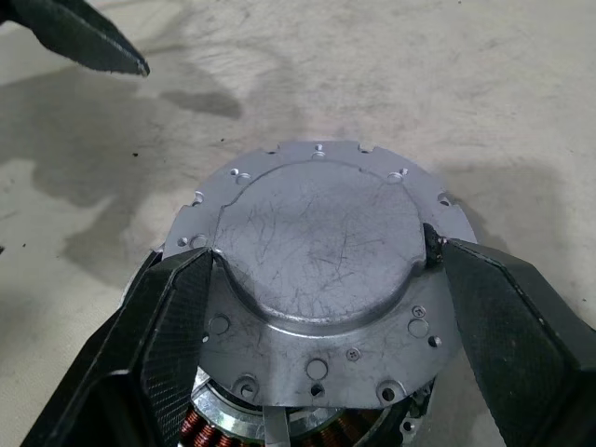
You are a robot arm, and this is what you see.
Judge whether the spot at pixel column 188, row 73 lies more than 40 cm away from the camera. nope
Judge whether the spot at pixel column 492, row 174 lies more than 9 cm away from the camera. yep
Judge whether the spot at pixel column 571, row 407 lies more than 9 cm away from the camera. nope
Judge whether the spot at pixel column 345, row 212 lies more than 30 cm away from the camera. nope
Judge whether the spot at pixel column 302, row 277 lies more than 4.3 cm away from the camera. yep
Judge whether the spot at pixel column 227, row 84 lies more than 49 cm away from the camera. nope
